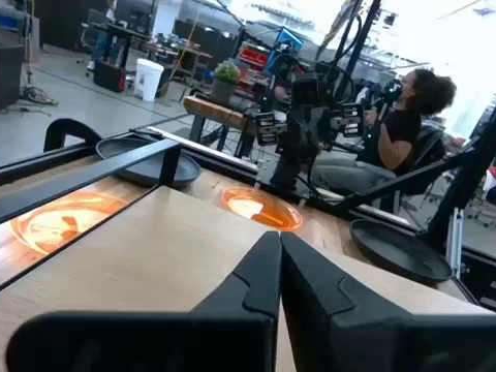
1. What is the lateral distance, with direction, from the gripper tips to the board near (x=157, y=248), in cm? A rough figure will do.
Left by 13 cm.
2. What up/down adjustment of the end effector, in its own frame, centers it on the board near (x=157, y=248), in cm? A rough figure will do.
Down by 16 cm.
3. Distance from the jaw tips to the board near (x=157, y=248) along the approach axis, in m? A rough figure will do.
0.28 m.
